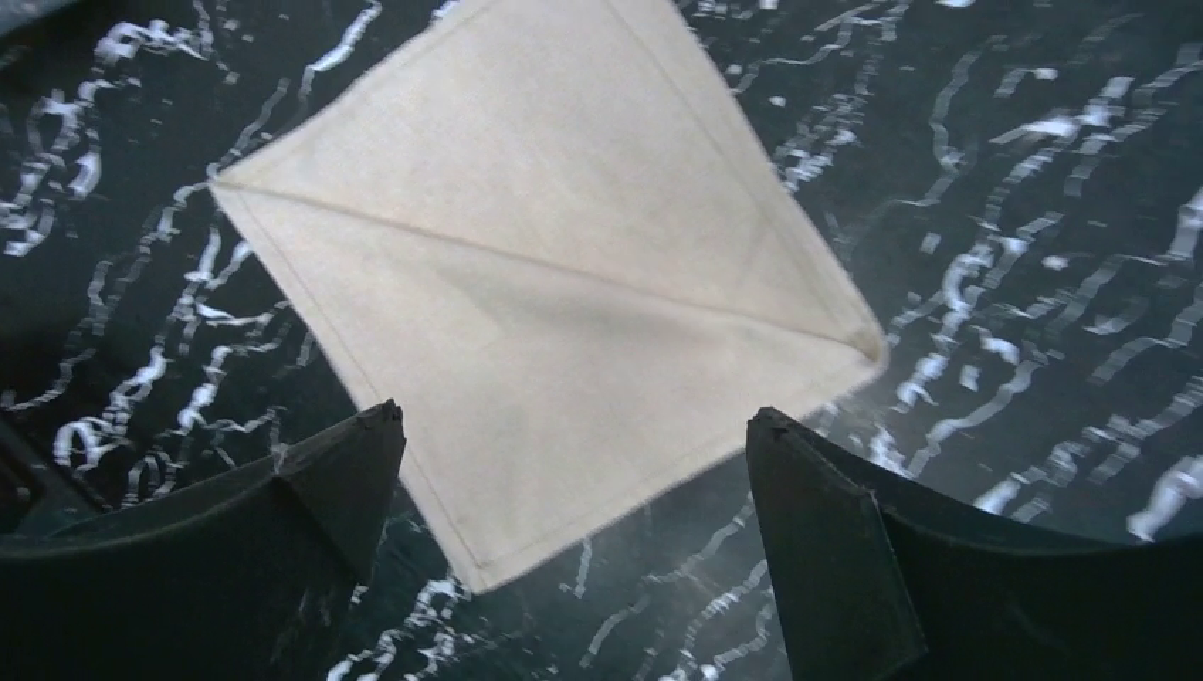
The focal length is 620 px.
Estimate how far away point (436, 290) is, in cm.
31.9
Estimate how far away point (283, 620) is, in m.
0.092
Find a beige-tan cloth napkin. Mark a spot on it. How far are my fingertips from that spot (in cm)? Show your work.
Where the fingertips would meet: at (570, 419), depth ≈ 14.9 cm
Beige-tan cloth napkin: at (536, 241), depth ≈ 31.7 cm
Ahead = object depth - fingertip depth = 31.7 - 14.9 = 16.8 cm
Right of the fingertips ≈ -2.6 cm
Down from the fingertips ≈ -7.2 cm
Straight-line distance = √(ahead² + right² + down²) = √(16.8² + (-2.6)² + (-7.2)²) = 18.5 cm
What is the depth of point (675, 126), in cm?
30.6
